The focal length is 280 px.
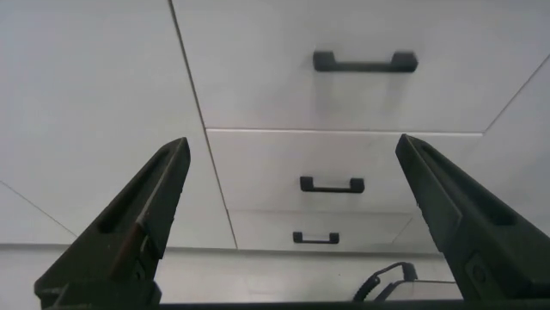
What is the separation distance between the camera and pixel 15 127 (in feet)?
1.28

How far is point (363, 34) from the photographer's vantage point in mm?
277

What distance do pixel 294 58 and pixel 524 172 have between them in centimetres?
41.8

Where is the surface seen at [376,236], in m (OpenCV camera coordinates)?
(0.231, 0.180, 0.648)

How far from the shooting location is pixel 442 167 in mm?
105

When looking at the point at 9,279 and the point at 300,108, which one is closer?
the point at 300,108

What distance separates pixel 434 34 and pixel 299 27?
134mm

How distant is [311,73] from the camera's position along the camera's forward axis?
314 mm

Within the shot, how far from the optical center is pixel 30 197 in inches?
21.56

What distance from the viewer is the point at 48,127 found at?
0.39 meters

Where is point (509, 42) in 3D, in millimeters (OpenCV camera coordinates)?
(233, -117, 280)

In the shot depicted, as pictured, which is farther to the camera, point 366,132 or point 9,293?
point 9,293

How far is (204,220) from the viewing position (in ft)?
1.99

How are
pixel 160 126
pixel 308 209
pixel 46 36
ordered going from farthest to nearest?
pixel 308 209, pixel 160 126, pixel 46 36

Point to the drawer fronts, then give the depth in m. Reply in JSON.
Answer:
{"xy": [345, 164], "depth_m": 0.441}

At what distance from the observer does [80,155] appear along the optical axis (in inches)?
17.19

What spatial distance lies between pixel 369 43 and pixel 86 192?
1.805 ft

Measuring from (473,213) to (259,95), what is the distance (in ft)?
0.93
